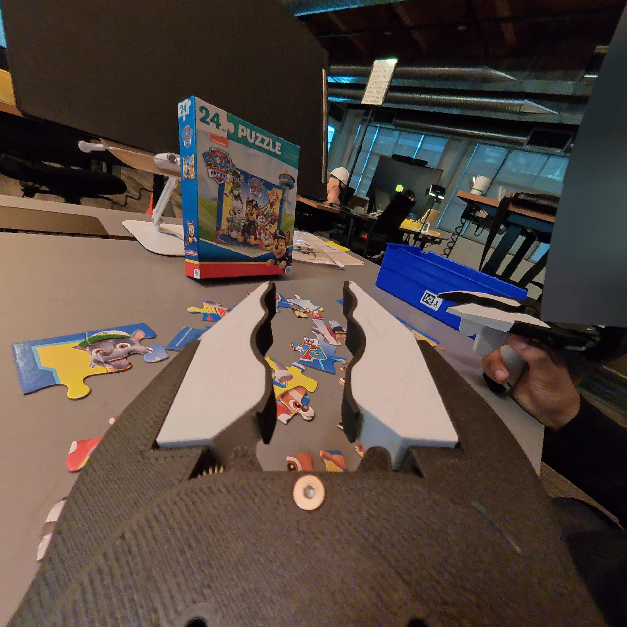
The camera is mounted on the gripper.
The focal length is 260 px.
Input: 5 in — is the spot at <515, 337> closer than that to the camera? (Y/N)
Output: N.
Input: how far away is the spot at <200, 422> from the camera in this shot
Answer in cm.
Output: Close to 6.7 cm.
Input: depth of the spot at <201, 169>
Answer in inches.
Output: About 12.9 in from the camera.
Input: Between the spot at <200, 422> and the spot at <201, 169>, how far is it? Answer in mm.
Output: ~352 mm
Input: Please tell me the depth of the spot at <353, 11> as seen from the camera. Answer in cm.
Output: Depth: 381.4 cm.
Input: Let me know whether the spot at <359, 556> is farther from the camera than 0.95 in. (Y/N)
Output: Y.
